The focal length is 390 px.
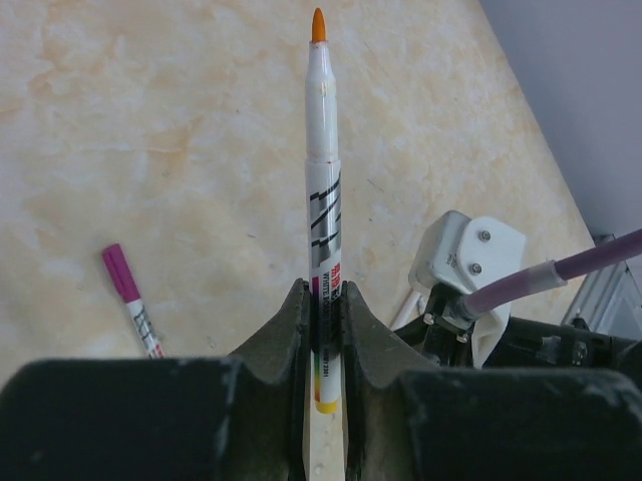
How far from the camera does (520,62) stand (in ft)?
2.049

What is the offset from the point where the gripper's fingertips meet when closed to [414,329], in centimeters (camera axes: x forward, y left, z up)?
(13.8, -6.4, -4.5)

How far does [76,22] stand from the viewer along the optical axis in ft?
0.927

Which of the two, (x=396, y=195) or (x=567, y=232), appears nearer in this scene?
(x=396, y=195)

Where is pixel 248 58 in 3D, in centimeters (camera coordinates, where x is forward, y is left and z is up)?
(35.6, 7.1, 16.7)

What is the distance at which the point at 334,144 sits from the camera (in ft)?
0.343

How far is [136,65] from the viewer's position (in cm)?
30.1

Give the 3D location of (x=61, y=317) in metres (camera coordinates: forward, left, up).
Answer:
(0.252, 0.172, -0.049)

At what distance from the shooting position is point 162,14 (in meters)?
0.318

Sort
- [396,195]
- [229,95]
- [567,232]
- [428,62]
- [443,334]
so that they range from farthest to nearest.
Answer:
1. [567,232]
2. [428,62]
3. [396,195]
4. [229,95]
5. [443,334]

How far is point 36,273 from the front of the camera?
0.248 meters

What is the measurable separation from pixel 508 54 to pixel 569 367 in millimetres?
578

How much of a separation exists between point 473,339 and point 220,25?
1.082 feet

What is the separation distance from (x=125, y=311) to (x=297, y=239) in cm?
15.0

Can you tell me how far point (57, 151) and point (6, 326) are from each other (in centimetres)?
11.7

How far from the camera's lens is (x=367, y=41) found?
0.444 metres

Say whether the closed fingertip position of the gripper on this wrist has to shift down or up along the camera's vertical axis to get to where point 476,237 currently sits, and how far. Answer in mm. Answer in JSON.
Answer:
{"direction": "up", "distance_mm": 21}

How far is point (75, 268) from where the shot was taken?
260 mm

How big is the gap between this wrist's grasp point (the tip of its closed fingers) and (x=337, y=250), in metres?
0.035

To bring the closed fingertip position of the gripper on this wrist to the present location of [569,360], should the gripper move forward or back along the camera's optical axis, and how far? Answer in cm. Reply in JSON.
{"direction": "forward", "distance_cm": 6.2}

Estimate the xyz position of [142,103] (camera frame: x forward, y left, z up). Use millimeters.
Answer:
(300, 141, 106)

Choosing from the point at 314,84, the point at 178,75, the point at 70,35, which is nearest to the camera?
the point at 314,84

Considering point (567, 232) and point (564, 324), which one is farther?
point (567, 232)

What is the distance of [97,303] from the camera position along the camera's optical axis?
0.865ft

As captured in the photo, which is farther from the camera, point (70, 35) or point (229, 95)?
point (229, 95)

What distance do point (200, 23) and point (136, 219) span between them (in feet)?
0.597

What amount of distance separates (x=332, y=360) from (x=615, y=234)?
766 millimetres
